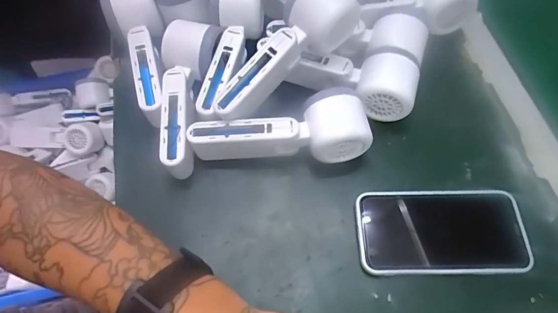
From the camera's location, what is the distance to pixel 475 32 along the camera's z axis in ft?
1.369

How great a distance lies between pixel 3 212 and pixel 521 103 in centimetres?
48.0

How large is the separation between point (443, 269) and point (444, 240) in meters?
0.034

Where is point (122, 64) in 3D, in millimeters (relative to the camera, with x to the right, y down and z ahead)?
(-173, -102, 411)

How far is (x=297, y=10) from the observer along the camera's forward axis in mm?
349

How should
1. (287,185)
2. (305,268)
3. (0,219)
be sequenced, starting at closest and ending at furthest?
1. (0,219)
2. (305,268)
3. (287,185)

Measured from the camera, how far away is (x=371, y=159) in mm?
372

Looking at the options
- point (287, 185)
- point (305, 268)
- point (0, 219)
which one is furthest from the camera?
point (287, 185)

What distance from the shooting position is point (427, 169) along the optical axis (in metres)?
0.367

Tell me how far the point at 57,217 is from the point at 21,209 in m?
0.028

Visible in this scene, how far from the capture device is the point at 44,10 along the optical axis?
0.588 meters

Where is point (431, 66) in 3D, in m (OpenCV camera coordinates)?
(0.169, -0.100, 0.413)

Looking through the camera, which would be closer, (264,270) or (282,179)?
(264,270)

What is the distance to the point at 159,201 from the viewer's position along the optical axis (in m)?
0.346

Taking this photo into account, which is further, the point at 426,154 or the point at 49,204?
the point at 426,154

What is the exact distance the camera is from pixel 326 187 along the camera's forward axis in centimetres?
35.9

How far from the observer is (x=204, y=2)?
0.383 m

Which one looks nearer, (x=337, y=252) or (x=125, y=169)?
(x=337, y=252)

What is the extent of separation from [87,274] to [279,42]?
24.3 centimetres

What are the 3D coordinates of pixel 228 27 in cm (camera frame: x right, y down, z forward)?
(-5.2, -13.2, 38.2)

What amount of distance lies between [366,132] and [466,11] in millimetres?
200

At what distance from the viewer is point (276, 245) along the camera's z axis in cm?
33.4

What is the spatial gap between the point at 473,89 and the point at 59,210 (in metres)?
0.408
